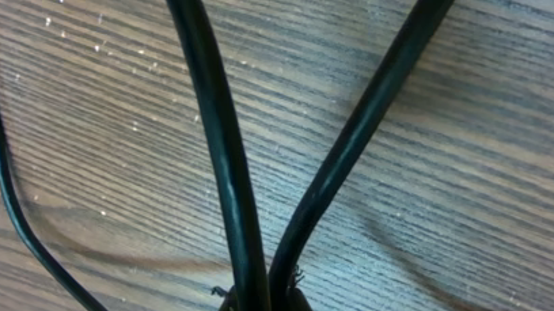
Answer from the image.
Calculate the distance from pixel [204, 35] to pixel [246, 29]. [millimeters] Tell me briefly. Straight-line distance, pixel [204, 35] to pixel [246, 29]: 64 millimeters.
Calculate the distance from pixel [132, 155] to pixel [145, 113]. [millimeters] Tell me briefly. Straight-line distance, pixel [132, 155] to pixel [145, 113]: 18 millimeters.
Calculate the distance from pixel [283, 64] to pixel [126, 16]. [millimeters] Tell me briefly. Straight-line distance, pixel [283, 64] to pixel [126, 16]: 53 millimeters.
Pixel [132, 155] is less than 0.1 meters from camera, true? no
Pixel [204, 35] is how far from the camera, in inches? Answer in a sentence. Seen from the camera, pixel [204, 35] lies at a depth of 2.7 inches.
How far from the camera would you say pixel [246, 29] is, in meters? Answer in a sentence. Pixel [246, 29] appears at a camera distance of 0.129 meters.
